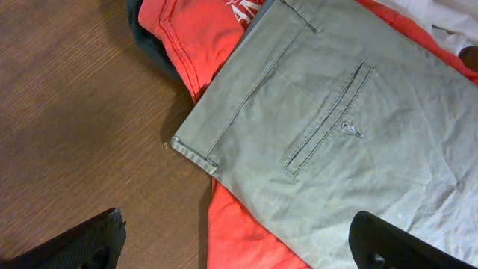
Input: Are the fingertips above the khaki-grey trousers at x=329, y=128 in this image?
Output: No.
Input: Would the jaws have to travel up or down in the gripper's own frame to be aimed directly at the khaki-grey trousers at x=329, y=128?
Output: Move the gripper down.
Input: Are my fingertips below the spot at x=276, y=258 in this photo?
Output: No.
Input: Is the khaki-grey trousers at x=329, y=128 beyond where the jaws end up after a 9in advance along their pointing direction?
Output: No.
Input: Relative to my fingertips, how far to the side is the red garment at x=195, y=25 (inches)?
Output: It's 1.5in to the left.
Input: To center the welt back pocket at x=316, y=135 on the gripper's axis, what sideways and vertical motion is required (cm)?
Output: Go 7.7cm to the right and 2.9cm down.
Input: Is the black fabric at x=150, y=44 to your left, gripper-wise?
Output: Yes.
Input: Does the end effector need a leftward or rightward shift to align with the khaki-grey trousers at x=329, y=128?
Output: Going by the photo, right.
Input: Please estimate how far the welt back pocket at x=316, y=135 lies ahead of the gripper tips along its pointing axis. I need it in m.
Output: It's 0.143m.
